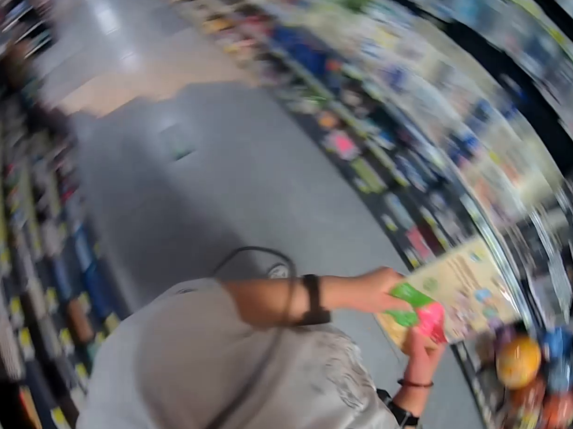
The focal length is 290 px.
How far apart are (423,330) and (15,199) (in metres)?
1.473

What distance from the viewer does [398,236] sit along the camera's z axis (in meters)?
1.454

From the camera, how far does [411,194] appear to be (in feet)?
4.198

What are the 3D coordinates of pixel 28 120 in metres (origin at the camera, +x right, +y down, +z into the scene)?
(-1.470, -0.607, 1.106)

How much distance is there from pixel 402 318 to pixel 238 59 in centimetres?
187.1

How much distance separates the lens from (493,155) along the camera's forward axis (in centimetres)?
82.6

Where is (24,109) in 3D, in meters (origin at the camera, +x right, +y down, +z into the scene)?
(-1.493, -0.679, 1.068)

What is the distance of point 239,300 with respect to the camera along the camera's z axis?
423 mm

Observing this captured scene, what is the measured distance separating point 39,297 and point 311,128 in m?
1.622

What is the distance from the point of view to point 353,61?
43.89 inches

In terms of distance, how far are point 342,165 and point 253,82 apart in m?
0.789

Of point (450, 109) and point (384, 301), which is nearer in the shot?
point (384, 301)

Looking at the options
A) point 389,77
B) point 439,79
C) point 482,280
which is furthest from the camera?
point 389,77

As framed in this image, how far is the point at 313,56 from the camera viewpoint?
4.403ft

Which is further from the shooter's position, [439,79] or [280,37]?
[280,37]

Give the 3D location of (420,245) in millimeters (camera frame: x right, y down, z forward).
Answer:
(706, 147, 1382)

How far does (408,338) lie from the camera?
0.423 m

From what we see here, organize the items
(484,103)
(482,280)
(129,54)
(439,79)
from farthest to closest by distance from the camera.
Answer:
1. (129,54)
2. (439,79)
3. (484,103)
4. (482,280)

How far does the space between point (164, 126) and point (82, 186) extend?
2.172 ft

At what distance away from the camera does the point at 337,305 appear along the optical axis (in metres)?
0.425

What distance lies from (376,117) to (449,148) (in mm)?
448

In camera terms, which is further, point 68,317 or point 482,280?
point 68,317

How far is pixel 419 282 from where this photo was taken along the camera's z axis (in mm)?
384
